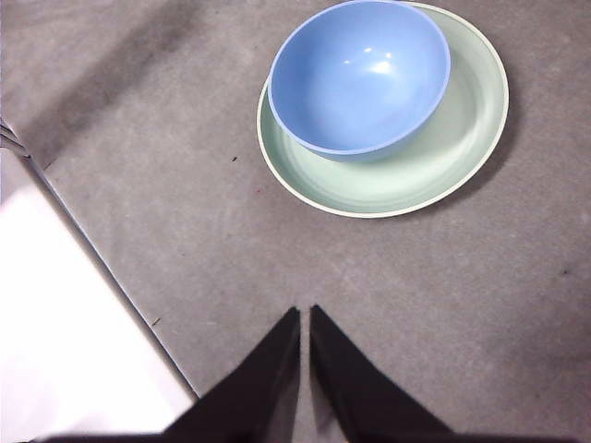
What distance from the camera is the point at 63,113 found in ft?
1.53

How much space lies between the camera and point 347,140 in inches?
14.01

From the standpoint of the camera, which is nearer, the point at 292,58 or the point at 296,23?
the point at 292,58

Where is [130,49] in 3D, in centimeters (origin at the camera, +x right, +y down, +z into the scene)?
(-19.4, -19.3, 47.2)

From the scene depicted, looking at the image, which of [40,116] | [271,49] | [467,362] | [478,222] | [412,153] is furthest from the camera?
[40,116]

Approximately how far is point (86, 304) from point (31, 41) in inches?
14.29

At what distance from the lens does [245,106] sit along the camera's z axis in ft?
1.34

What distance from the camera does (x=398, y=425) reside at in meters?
0.07

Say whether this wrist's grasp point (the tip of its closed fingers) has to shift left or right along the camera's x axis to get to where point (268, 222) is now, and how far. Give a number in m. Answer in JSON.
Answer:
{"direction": "left", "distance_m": 0.031}

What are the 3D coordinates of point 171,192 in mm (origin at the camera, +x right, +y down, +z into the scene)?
(-125, -26, 395)

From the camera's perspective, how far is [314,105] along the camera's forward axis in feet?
1.19

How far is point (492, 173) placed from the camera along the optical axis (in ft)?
1.06

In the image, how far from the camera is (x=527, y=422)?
26.7 cm

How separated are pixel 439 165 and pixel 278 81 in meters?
0.15

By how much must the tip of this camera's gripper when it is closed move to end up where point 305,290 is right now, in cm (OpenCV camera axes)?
(0.1, 2.7, 20.9)

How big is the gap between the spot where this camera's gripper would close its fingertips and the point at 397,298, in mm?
203

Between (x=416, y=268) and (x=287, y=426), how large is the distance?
9.32 inches

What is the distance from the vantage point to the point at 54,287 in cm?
39.1

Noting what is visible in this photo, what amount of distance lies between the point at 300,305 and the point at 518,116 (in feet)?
0.75

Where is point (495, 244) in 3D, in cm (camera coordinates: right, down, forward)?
(14.1, 1.7, 30.5)

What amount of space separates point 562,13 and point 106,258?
0.46 metres

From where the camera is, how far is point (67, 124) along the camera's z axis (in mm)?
459

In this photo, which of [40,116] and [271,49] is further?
[40,116]

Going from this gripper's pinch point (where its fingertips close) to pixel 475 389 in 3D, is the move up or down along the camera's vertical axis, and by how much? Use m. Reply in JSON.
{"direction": "down", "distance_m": 0.084}

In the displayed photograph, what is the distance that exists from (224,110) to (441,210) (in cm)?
22.9

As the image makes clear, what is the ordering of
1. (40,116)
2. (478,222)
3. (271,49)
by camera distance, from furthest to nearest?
(40,116), (271,49), (478,222)

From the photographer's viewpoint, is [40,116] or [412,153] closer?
[412,153]
